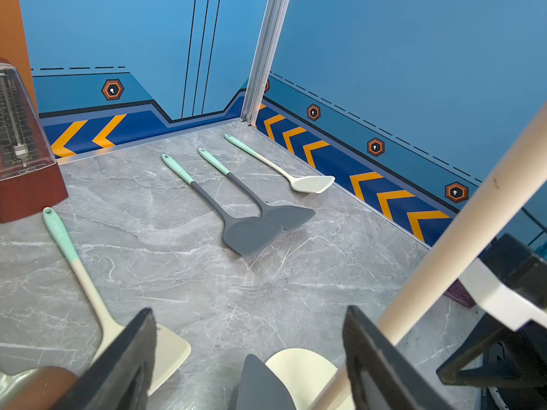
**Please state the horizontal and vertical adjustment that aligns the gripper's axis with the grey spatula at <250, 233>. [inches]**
Go 0.1 inches left and 8.8 inches down.

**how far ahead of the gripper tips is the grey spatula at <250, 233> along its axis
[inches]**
About 12.4 inches, forward only.

